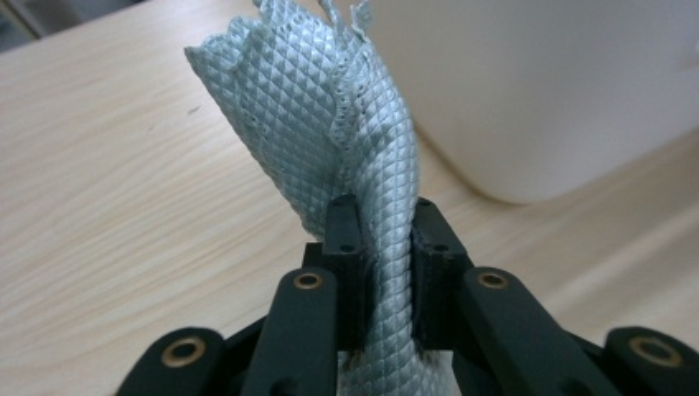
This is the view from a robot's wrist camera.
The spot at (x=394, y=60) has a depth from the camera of 10.4 in.
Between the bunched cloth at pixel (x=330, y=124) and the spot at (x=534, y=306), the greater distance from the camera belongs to the bunched cloth at pixel (x=330, y=124).
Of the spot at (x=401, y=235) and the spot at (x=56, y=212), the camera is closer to the spot at (x=401, y=235).
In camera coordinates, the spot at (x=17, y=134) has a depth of 10.8 in.
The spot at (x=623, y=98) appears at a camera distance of 8.6 in.
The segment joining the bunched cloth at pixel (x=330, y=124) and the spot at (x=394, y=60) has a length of 7.6 in.
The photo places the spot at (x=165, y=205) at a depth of 8.5 in.
